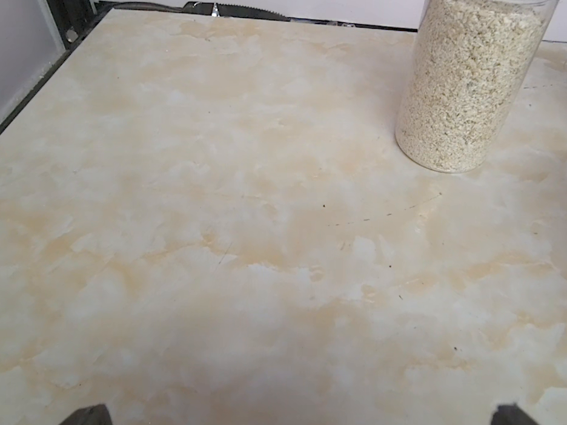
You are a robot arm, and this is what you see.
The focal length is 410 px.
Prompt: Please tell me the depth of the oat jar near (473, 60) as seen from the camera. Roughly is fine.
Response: 21 centimeters

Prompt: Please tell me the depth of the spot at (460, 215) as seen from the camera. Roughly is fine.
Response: 24 centimeters

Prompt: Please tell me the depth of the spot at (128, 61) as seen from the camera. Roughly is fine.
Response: 34 centimeters

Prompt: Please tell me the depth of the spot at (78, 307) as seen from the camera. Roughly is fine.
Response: 20 centimeters

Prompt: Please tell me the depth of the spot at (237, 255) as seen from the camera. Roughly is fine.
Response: 21 centimeters

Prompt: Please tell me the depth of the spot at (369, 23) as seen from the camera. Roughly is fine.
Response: 42 centimeters

